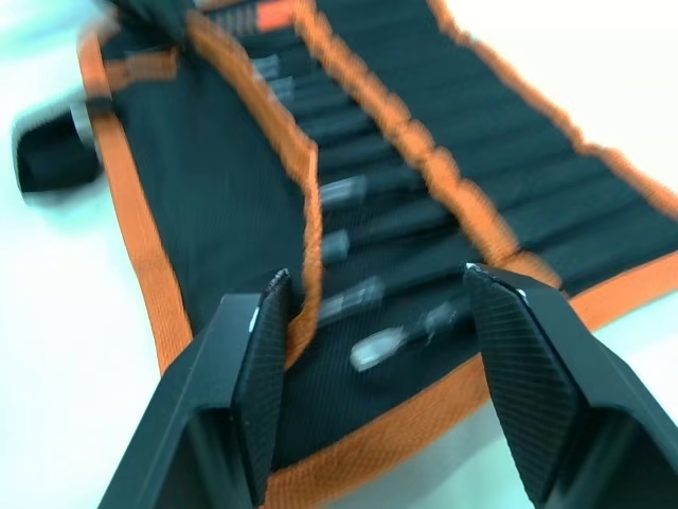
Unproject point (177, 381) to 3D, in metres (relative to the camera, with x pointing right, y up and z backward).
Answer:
(-0.023, -0.018, -0.059)

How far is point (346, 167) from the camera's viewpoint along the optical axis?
0.124 metres

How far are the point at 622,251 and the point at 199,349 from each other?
118 mm

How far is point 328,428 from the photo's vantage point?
3.24 inches

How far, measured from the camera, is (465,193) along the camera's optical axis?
11.7 centimetres

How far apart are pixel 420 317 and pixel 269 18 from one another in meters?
0.144

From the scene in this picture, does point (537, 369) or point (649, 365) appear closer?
point (537, 369)

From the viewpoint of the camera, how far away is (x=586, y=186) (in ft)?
0.448

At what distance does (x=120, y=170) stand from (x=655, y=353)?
16.3cm

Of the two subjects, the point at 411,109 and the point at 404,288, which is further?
the point at 411,109

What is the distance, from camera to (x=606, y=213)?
0.420 ft

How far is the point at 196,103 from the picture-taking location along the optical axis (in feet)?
0.470

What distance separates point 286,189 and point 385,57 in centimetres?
7.9

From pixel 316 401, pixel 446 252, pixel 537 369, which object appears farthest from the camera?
pixel 446 252

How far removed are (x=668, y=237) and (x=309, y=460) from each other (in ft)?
0.398

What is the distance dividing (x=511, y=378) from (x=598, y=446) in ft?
0.058

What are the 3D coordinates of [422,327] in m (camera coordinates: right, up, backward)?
(0.019, -0.017, -0.095)

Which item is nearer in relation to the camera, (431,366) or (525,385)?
(525,385)

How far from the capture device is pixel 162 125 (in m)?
0.135

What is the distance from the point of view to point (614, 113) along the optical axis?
0.163 m

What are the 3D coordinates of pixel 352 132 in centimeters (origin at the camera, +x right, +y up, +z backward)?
(0.5, 3.9, -13.3)

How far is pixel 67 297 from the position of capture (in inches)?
4.69

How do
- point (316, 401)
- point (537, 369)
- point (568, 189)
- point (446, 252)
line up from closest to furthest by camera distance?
point (537, 369)
point (316, 401)
point (446, 252)
point (568, 189)
